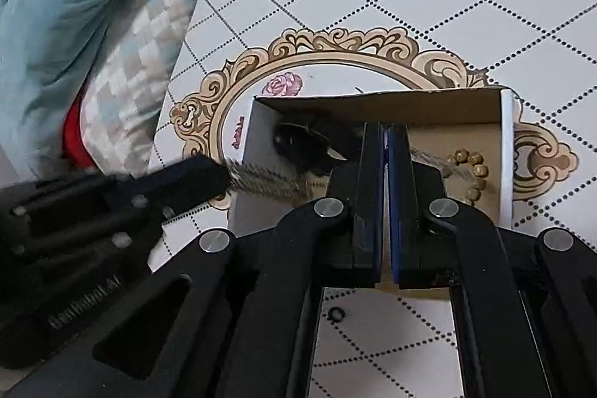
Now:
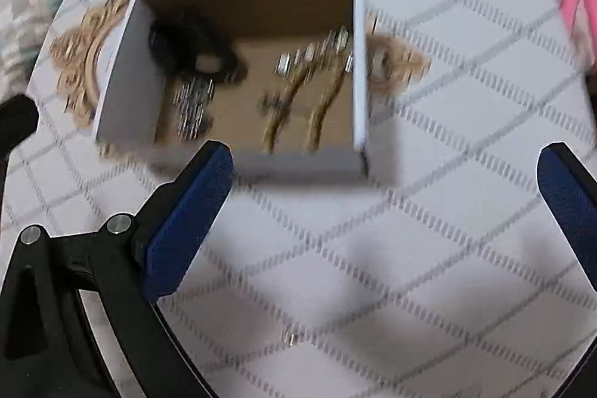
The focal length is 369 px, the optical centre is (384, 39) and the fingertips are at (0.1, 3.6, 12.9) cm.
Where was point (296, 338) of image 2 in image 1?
out of view
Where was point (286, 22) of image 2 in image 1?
[425, 117]
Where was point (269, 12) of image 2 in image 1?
[405, 109]
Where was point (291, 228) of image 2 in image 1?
[425, 320]
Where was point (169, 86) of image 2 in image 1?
[299, 182]
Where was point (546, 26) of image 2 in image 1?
out of view
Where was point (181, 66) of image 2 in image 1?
[311, 163]
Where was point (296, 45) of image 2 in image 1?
[435, 140]
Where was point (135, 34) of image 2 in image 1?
[258, 131]
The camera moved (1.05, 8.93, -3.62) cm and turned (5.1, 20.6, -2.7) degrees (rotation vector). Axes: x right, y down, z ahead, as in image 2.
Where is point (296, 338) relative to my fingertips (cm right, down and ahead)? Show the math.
Match in image 1: out of view, so can't triangulate
Depth ≈ 17.5 cm
Right of the camera ≈ -5.7 cm
Down from the camera ≈ 19.3 cm
Offset = (right, down, depth) − fingertips = (-5.7, 19.3, 17.5) − (0.1, 3.6, 12.9) = (-5.8, 15.7, 4.6) cm
Would the fingertips close on that exact spot? no
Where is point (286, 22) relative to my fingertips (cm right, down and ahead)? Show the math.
Match in image 1: (425, 117)
Lens distortion: small
Corrected for the turn = (425, 117) rotated by (-5.1, -20.6, 2.7) degrees = (285, 154)
Shift in y = 154 − 22 = 132 px
Pixels from centre = 154 − 39 = 115 px
Depth = (focal length × move down − pixels from centre × move ahead) ÷ shift = (369 × 8.93 − 115 × (-3.62)) ÷ 132 = (3295.17 − (-416.3)) ÷ 132 = 3711.47 ÷ 132 = 28.1 cm
Right of the camera ≈ -7.7 cm
Down from the camera ≈ -1.3 cm
Offset = (right, down, depth) − fingertips = (-7.7, -1.3, 28.1) − (0.1, 3.6, 12.9) = (-7.8, -4.9, 15.2) cm
Would the fingertips close on that exact spot? no
